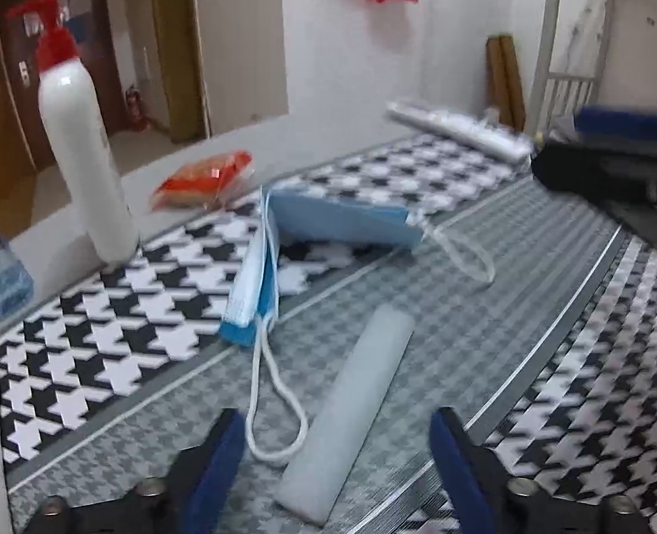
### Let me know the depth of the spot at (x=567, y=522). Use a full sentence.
Looking through the camera, the spot at (x=567, y=522) is about 0.054m away.

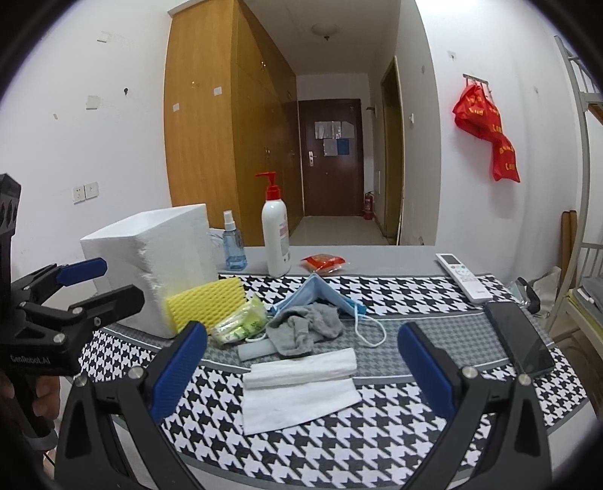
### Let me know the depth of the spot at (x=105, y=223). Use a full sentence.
Looking through the camera, the spot at (x=105, y=223) is about 0.949m away.

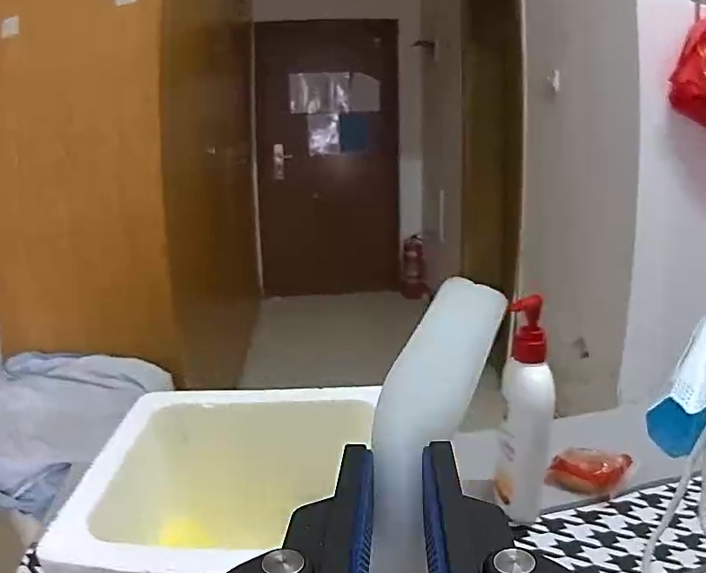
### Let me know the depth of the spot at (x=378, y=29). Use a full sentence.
Looking through the camera, the spot at (x=378, y=29) is about 3.597m away.

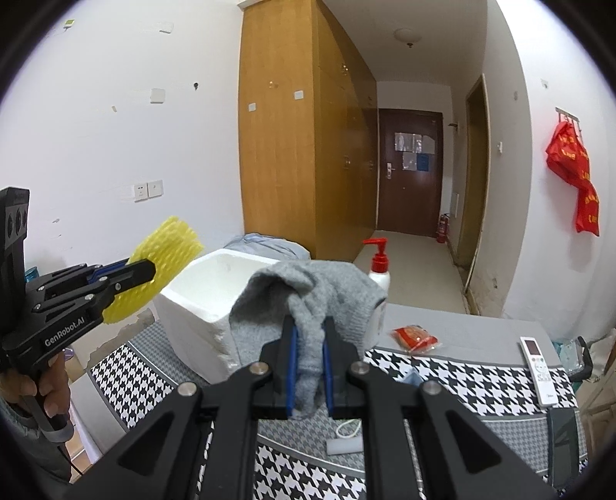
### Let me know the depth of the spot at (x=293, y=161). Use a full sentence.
Looking through the camera, the spot at (x=293, y=161) is about 1.395m away.

